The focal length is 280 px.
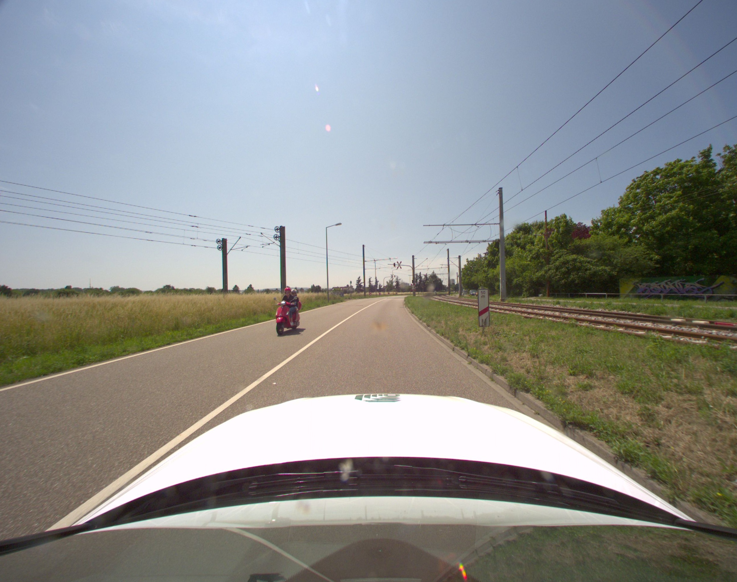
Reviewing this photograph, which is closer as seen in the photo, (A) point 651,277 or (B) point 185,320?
(B) point 185,320

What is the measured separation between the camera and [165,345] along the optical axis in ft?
25.9

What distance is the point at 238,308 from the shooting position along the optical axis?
1488 cm

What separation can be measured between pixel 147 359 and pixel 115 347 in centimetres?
207

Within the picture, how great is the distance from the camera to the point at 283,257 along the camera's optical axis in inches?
1005

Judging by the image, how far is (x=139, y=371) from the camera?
209 inches

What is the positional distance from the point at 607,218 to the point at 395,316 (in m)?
29.6

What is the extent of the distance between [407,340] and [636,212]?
1560 inches

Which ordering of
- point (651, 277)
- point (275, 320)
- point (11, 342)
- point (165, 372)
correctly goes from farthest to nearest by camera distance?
point (651, 277)
point (275, 320)
point (11, 342)
point (165, 372)

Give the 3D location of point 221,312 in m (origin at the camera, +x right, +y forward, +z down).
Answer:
(-7.41, 13.39, 1.09)

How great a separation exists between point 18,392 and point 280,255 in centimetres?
2186

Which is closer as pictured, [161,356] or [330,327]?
[161,356]

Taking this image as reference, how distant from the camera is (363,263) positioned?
56497 mm

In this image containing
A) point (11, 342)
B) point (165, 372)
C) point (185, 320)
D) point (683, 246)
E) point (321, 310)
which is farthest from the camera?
point (683, 246)

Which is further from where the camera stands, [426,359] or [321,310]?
[321,310]

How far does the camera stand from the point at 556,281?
33.1 metres

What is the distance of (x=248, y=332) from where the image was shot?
10.3 meters

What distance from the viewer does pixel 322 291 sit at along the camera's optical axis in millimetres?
44519

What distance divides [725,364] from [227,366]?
24.0 ft

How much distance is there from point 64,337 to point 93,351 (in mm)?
1139

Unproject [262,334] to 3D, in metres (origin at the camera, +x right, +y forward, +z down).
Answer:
(-3.90, 9.67, 1.55)

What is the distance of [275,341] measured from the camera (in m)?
8.38

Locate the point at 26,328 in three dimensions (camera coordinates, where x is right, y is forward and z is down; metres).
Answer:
(-9.02, 7.17, 1.01)
